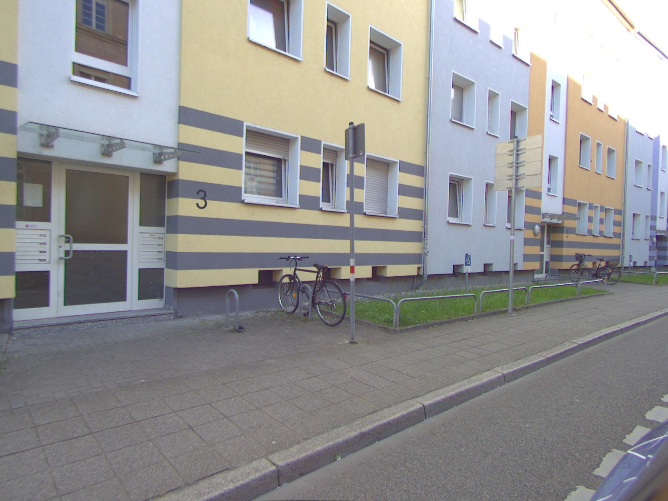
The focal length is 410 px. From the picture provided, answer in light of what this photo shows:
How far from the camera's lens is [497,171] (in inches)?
358

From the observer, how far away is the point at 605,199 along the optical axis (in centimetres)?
1992

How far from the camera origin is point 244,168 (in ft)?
23.6

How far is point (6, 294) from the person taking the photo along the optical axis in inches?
191

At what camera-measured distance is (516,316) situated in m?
8.23

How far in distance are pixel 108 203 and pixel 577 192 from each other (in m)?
17.5

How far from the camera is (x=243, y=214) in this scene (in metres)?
7.23

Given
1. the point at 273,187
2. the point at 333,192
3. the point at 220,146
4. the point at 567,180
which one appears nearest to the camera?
the point at 220,146

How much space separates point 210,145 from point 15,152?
267cm

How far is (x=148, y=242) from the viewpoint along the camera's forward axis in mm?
6474

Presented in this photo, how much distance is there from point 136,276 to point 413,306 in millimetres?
4900

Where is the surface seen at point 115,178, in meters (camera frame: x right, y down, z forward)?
(-4.01, -1.27, 7.34)

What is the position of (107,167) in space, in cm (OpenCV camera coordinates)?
(-340, -120, 601)

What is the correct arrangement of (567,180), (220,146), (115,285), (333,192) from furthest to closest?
(567,180), (333,192), (220,146), (115,285)

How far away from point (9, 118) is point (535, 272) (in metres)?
16.0

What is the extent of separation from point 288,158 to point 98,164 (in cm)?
350

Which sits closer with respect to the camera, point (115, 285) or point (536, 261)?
point (115, 285)

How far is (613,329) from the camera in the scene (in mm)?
7631

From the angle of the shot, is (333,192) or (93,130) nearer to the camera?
(93,130)

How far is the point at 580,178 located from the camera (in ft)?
58.9

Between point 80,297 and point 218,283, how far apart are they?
6.72 feet

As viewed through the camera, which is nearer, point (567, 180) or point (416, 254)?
point (416, 254)

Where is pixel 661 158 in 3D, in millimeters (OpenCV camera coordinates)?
(18700, -5067, 24935)
